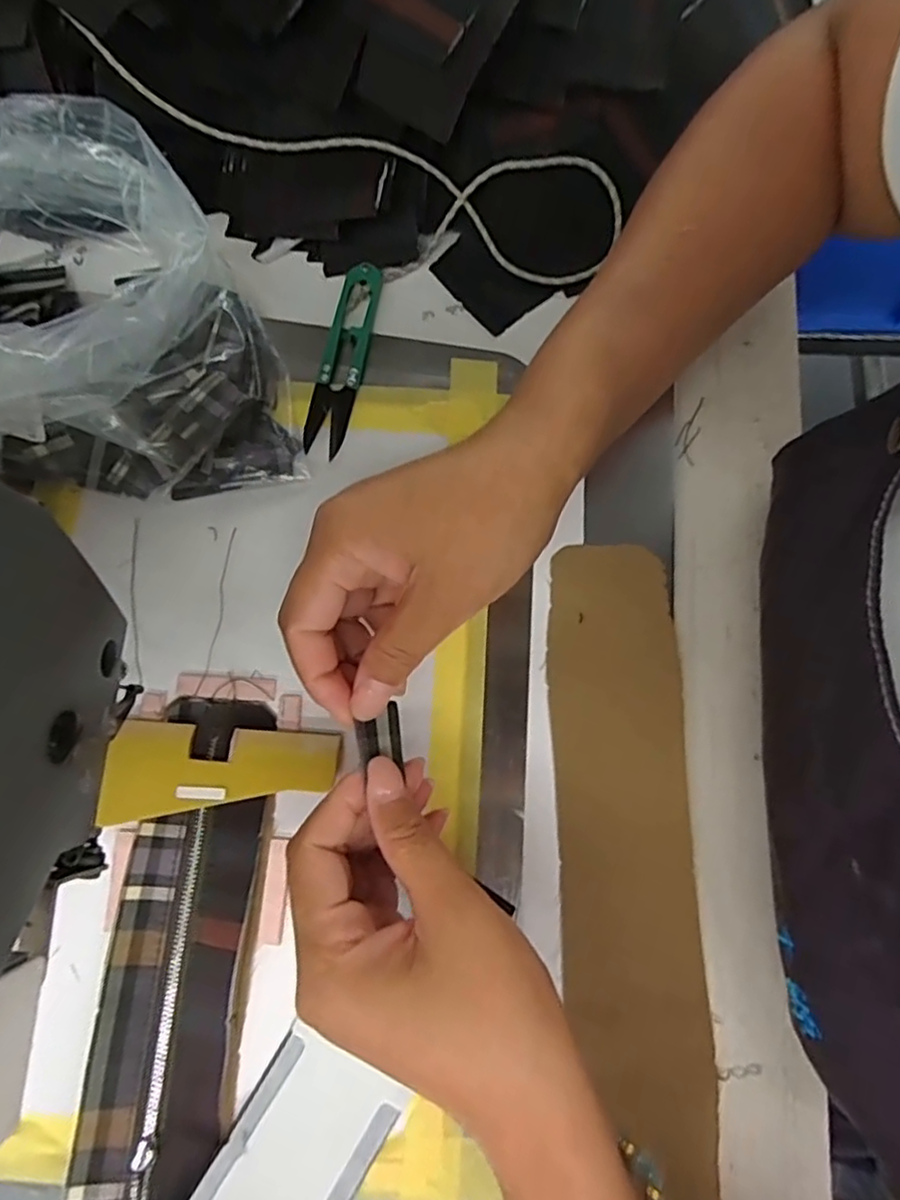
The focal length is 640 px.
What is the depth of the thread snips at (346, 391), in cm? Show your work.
Edge pixels: (379, 269), (328, 458)
True size ≈ 10.1 cm
Size in pixels = sqrt((379 - 328)^2 + (458 - 269)^2) = 196 px
Distance from the camera = focal length * true size / size in pixels = 640 * 10.1 / 196 = 33.0 cm
